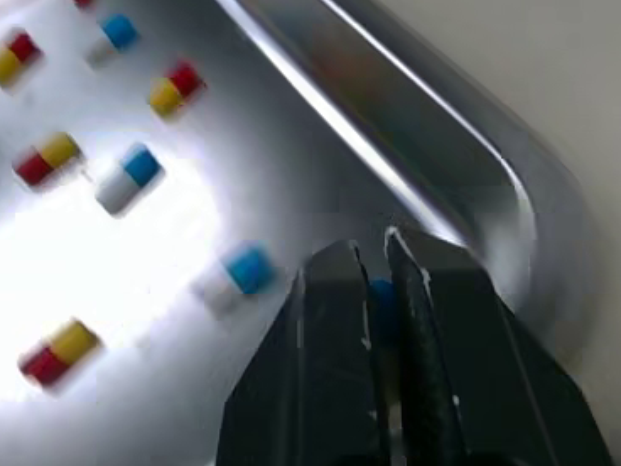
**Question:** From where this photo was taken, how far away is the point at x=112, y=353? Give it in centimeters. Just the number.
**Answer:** 17.9

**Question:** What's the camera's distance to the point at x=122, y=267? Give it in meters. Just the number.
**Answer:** 0.194

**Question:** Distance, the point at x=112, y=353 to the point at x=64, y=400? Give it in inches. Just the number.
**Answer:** 0.7

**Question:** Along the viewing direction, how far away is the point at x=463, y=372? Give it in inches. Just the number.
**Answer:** 2.6

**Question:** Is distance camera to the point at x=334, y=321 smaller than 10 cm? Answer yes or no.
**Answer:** Yes.

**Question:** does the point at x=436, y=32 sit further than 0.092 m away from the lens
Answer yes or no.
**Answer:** Yes.

